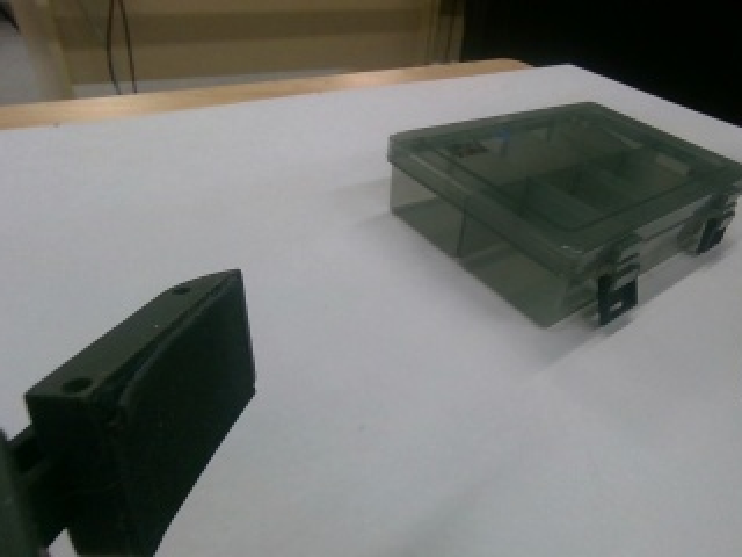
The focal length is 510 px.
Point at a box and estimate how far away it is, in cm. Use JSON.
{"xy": [559, 193], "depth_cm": 26.0}
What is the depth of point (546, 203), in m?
0.24
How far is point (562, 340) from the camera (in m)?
0.23
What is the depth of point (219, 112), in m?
0.38
